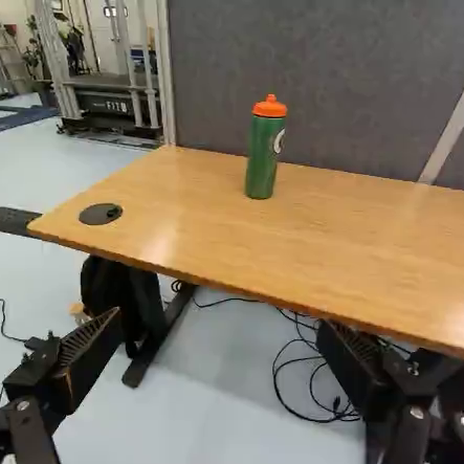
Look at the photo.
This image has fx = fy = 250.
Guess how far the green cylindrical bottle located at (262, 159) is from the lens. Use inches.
Close to 22.2 in.
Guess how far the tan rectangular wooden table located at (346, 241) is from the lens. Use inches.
Close to 20.0 in.
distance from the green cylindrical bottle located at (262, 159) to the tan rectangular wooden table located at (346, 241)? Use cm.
About 25.5 cm, straight-line.
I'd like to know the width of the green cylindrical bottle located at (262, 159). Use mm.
69 mm
